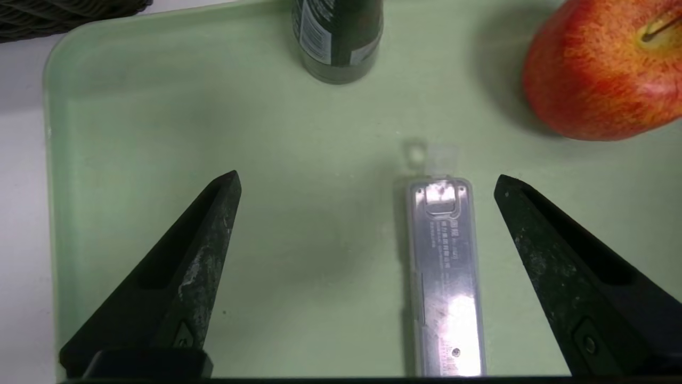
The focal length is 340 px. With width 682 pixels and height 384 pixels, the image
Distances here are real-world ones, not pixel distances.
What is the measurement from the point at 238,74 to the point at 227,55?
0.049 feet

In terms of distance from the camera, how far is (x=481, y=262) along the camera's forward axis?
0.646 feet

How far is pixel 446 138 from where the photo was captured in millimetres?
206

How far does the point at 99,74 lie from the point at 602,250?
0.27 meters

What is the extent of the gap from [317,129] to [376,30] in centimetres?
7.0

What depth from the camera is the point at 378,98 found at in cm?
21.0

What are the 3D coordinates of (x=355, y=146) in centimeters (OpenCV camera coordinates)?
(0.9, -2.8, 20.7)

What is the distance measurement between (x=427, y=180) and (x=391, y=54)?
84 mm

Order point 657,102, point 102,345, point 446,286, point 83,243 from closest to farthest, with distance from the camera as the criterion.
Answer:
1. point 102,345
2. point 657,102
3. point 446,286
4. point 83,243

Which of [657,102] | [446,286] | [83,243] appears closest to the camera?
[657,102]

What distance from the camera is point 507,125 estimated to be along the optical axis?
206 mm

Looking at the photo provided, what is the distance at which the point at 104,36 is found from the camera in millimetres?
215

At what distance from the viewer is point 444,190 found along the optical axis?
0.619 ft

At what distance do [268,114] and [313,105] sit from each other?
1.11 inches

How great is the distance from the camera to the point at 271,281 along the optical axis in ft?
0.65

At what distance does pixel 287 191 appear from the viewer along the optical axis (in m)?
0.20

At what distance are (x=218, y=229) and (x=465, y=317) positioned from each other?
0.14 m

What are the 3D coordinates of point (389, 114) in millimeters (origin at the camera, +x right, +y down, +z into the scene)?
(30, -49, 209)

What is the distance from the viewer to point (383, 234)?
20.0cm

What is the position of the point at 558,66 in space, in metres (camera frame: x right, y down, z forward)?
(0.099, -0.058, 0.155)

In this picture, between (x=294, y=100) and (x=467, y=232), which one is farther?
(x=294, y=100)

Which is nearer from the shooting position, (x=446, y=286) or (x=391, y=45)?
(x=446, y=286)
